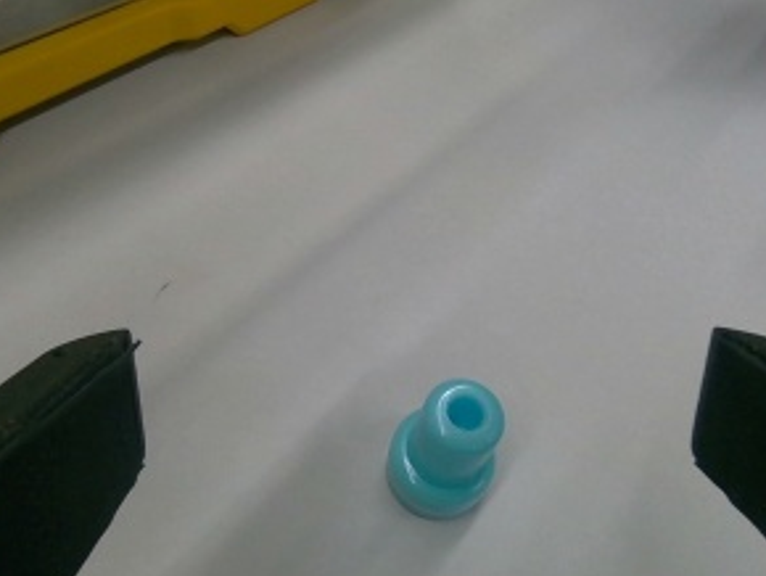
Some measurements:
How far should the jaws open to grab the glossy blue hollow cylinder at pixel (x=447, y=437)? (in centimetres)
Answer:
I'd put it at 2.5 cm.
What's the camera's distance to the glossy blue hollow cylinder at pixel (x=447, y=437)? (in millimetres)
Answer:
119 mm or so.
